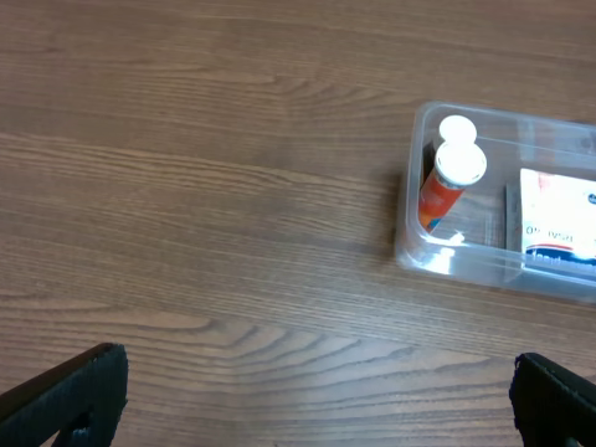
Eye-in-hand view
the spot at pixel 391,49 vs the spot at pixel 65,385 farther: The spot at pixel 391,49
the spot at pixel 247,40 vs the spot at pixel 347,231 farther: The spot at pixel 247,40
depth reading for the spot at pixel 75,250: 39.0 cm
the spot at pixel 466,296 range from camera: 37.4 cm
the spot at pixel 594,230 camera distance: 35.0 cm
